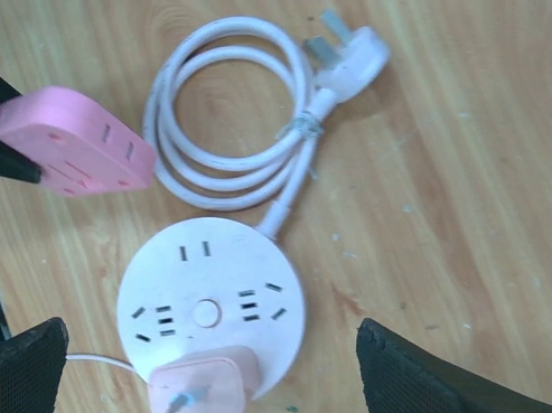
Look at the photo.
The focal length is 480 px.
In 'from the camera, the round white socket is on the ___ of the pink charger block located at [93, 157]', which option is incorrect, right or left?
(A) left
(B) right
(A) left
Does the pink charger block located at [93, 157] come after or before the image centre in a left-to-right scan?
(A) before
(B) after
(A) before
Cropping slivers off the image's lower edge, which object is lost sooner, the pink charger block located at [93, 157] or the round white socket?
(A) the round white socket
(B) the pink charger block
(A) the round white socket
